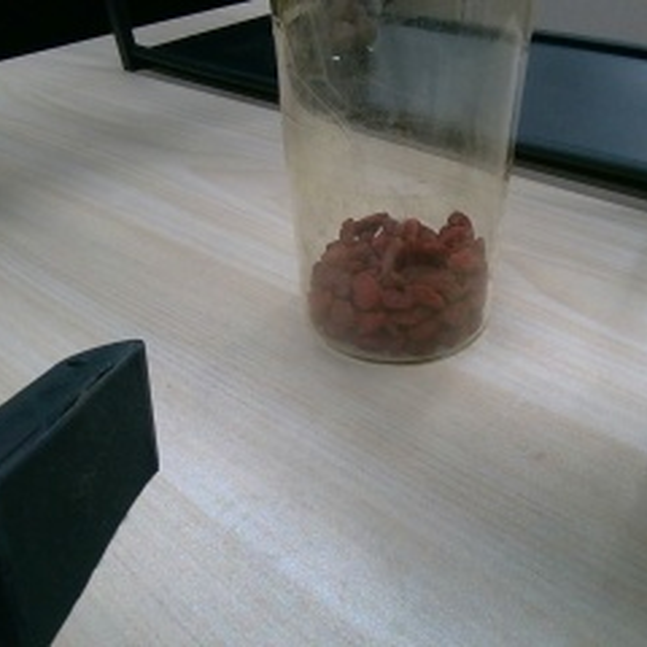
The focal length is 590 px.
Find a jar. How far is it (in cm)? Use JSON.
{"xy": [400, 71], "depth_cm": 13.4}
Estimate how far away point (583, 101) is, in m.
0.344
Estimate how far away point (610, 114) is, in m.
0.325
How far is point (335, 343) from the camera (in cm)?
18.8
